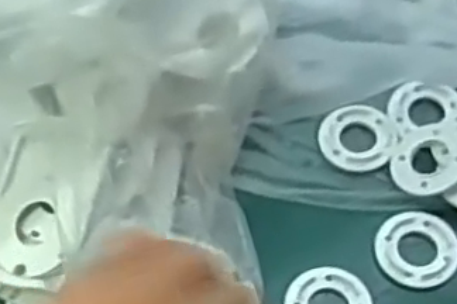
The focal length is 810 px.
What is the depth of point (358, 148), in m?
0.462
